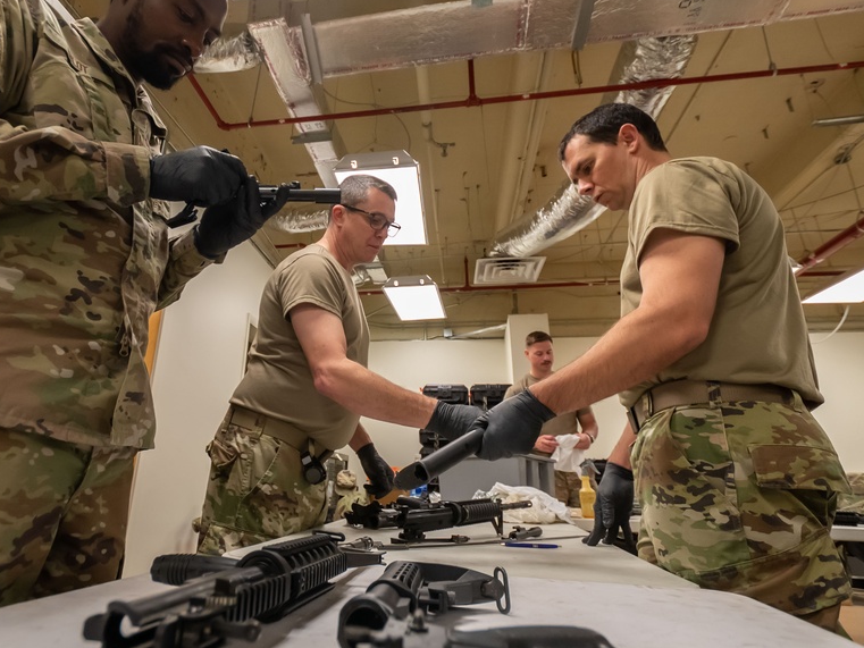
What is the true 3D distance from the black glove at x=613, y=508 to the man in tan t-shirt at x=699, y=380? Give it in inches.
22.4
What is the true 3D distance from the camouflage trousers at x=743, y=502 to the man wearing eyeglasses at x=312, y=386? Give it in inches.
41.0
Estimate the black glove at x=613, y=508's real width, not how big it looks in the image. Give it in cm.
9.7
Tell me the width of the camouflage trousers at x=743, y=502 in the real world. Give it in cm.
38.7
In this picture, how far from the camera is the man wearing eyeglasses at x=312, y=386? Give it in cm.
171.3
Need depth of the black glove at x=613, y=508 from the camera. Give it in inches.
63.5
